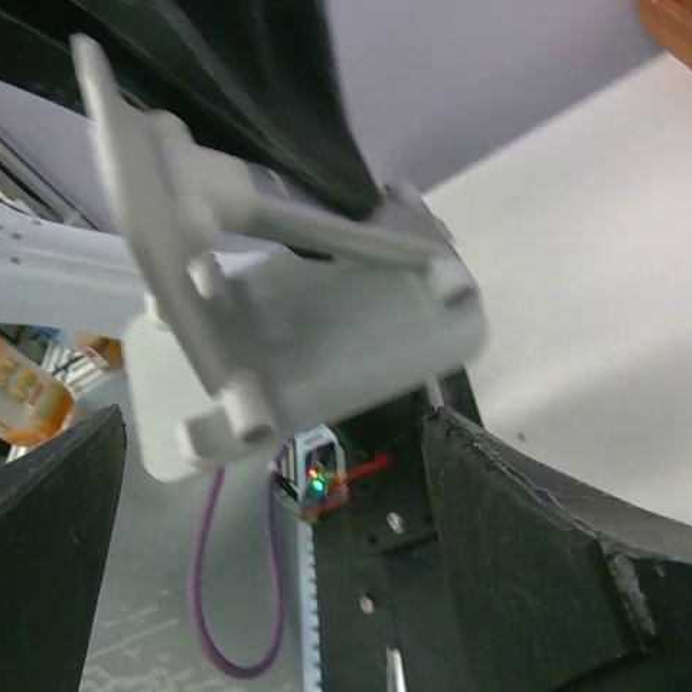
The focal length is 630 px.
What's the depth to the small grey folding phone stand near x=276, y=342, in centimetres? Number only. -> 17.6
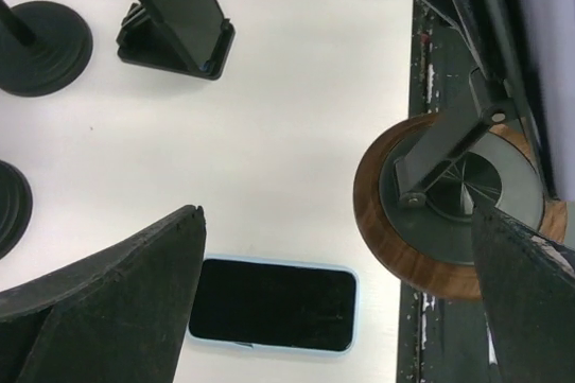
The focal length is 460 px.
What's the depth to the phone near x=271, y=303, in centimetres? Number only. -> 40.7
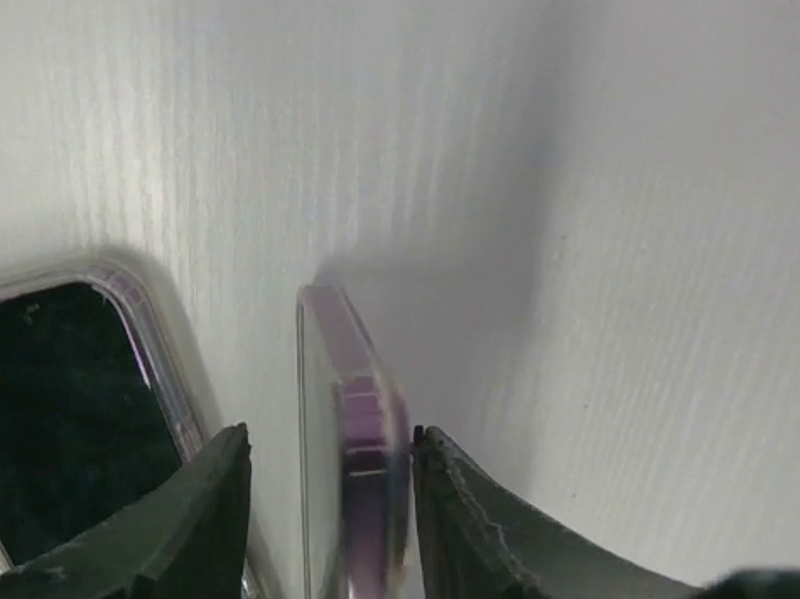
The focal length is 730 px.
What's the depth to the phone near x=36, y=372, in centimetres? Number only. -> 19.6
